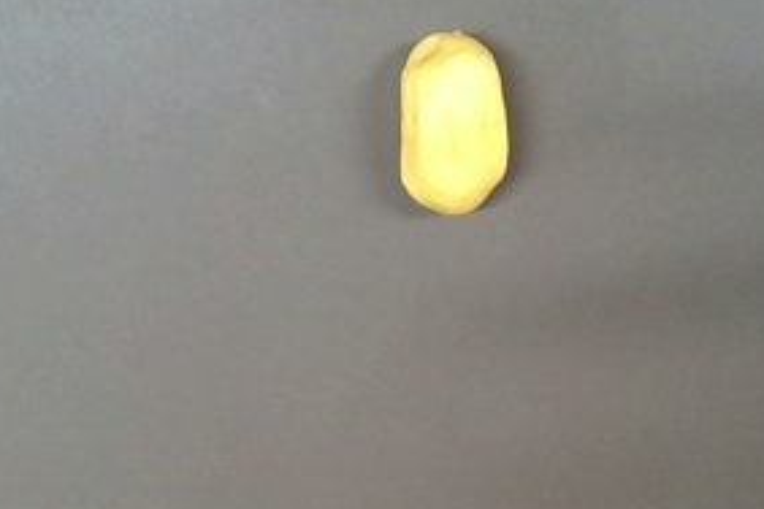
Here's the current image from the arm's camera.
| the pale yellow potato at <453, 93> long side | 91 mm |
| the pale yellow potato at <453, 93> depth value | 524 mm |
| the pale yellow potato at <453, 93> width, estimated | 52 mm |
